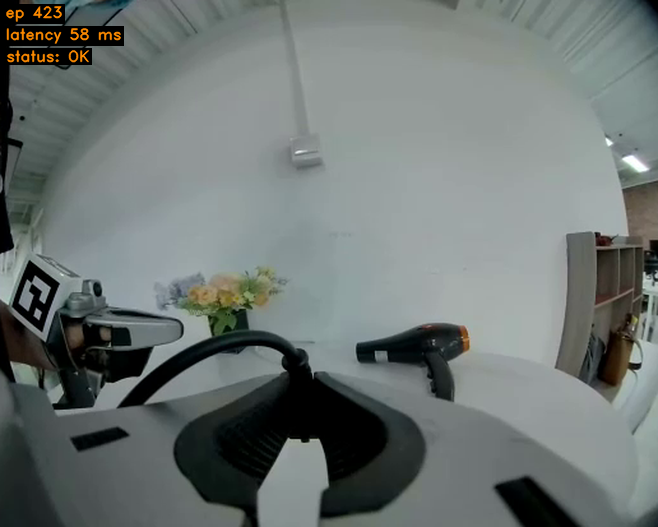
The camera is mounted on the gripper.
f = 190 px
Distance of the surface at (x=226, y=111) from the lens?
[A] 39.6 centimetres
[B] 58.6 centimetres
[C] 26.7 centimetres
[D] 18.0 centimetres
B
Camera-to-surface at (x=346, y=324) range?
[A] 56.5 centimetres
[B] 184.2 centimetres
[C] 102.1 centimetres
A
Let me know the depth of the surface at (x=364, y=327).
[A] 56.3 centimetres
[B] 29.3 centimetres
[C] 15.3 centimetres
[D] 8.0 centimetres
A
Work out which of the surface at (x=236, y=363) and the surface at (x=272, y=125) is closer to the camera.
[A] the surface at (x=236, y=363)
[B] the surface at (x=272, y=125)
A
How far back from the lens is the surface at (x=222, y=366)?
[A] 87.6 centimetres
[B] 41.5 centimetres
B
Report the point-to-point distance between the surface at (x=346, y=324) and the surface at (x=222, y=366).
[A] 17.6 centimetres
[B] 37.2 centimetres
B
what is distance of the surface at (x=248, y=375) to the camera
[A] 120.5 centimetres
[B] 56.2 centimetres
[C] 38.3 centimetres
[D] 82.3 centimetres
C
